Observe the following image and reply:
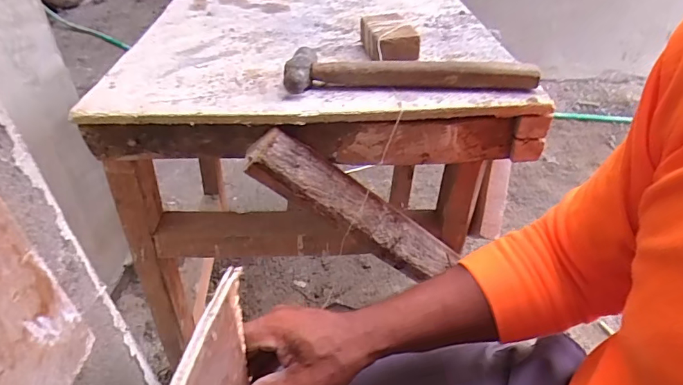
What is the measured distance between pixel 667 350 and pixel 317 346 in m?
0.24

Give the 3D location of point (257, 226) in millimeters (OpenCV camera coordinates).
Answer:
(-115, 46, 616)

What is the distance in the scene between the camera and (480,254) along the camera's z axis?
1.429 feet

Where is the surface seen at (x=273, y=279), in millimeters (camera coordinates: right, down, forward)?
(-152, 194, 997)

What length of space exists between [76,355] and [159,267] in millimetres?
379

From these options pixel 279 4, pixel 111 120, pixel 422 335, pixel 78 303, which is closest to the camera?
pixel 78 303

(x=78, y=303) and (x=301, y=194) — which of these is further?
(x=301, y=194)

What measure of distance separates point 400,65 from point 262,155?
17.4 centimetres

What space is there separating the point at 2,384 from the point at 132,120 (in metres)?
0.30

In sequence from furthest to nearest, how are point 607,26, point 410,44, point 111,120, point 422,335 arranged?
point 607,26
point 410,44
point 111,120
point 422,335

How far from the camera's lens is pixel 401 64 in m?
0.47

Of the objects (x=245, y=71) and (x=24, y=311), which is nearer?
(x=24, y=311)

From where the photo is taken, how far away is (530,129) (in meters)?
0.47

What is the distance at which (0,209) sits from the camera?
0.670 ft

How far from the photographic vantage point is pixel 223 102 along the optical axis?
47.8 centimetres

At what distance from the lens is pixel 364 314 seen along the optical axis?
0.40 meters

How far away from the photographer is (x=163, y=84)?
1.681 feet

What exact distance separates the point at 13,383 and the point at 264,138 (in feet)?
0.98

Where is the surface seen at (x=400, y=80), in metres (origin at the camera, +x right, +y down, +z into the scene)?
(0.064, -0.121, 0.481)

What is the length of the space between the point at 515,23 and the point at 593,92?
404 millimetres

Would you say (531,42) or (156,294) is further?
(531,42)

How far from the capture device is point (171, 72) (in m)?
0.54

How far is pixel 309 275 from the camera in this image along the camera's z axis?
1005mm
